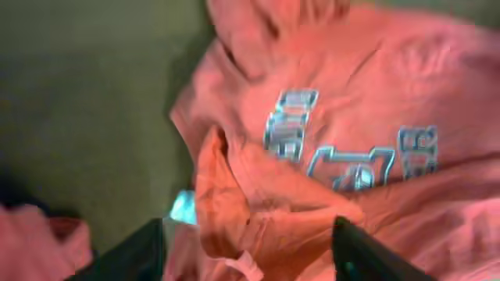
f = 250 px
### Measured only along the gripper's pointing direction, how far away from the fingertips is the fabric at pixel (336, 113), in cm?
Roughly 21.2 cm ahead of the tips.

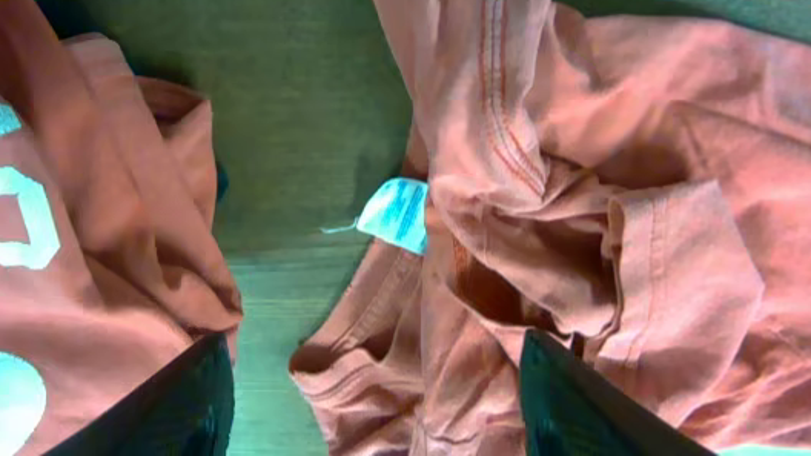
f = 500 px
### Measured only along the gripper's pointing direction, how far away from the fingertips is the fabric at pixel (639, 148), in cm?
Roughly 12.4 cm ahead of the tips.

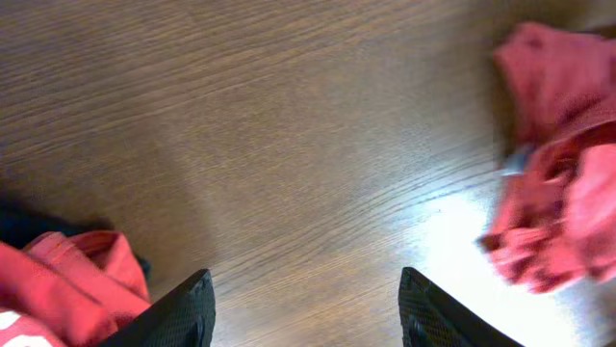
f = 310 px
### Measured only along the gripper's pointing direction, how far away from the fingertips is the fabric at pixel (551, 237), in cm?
Roughly 19.4 cm ahead of the tips.

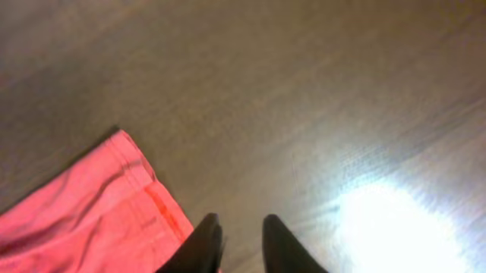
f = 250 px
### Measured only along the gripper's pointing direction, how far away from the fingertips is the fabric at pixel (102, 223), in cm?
Roughly 10.6 cm ahead of the tips.

